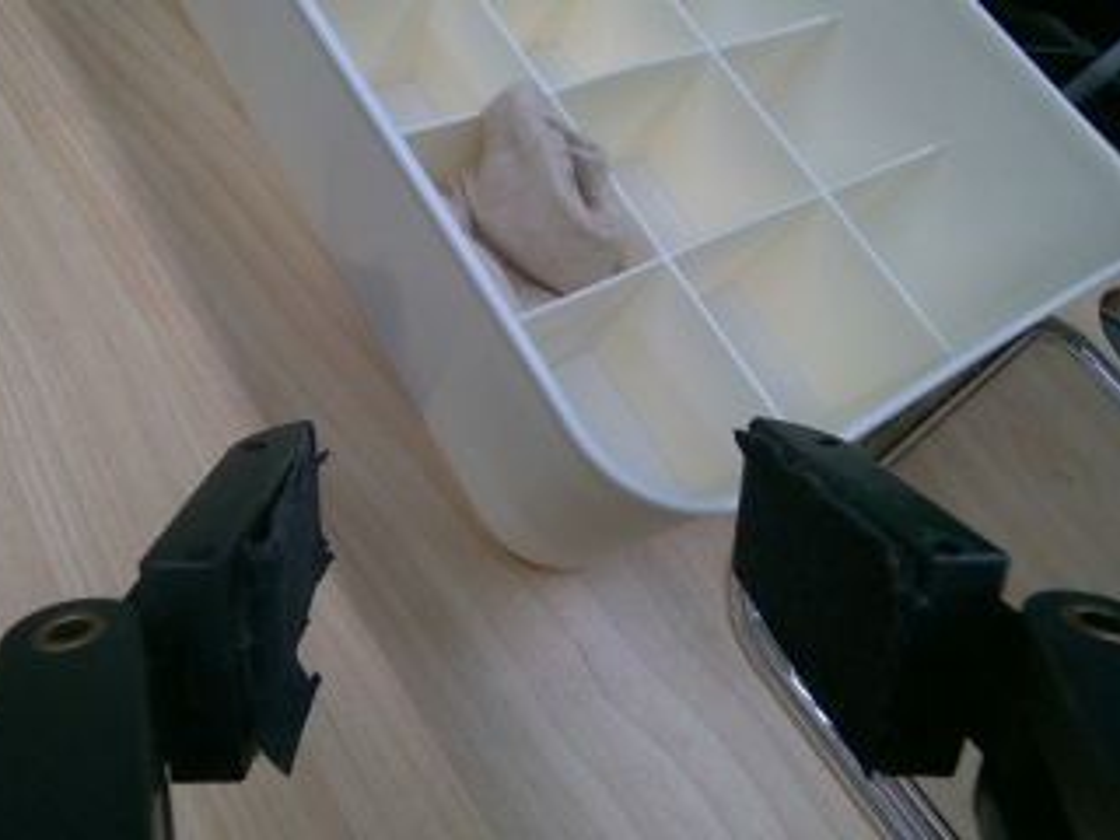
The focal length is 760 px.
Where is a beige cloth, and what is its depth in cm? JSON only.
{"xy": [533, 201], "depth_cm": 19.9}
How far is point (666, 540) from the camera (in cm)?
21.7
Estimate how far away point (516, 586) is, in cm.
20.1
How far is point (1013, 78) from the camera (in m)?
0.220
